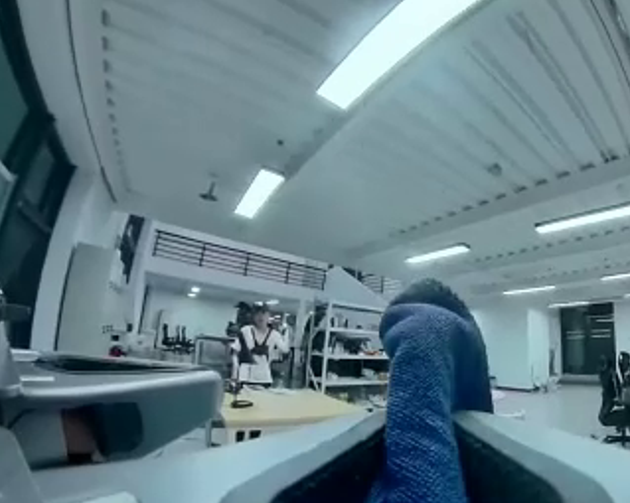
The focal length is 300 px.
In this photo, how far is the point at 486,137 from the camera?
1935 millimetres

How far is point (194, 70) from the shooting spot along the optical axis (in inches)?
76.48

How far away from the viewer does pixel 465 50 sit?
1.334m

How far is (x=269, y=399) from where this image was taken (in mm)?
2255

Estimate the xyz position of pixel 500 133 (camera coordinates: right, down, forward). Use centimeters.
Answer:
(132.2, -93.2, 183.8)

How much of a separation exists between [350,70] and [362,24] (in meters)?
0.360

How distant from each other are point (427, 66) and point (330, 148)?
101.6 cm

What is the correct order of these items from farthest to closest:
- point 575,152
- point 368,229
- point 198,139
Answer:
point 368,229 > point 198,139 > point 575,152

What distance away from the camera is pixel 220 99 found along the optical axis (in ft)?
7.251

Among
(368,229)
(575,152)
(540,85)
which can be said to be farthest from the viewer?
(368,229)

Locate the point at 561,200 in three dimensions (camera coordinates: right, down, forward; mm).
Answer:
(2207, -523, 2065)

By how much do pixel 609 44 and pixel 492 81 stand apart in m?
0.729

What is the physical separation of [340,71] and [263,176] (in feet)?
4.188

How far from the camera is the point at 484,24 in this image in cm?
100.5

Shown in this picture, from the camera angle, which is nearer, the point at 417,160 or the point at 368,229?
the point at 417,160

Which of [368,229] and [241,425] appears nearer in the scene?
[241,425]

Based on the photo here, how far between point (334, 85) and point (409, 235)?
284.1cm

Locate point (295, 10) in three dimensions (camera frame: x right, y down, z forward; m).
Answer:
(-0.192, -1.260, 1.400)

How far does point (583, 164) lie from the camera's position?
1797 millimetres

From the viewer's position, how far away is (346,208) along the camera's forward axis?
3.711 meters

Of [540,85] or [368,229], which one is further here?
[368,229]

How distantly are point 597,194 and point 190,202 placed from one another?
503.1 centimetres

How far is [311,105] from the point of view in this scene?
209.8 cm
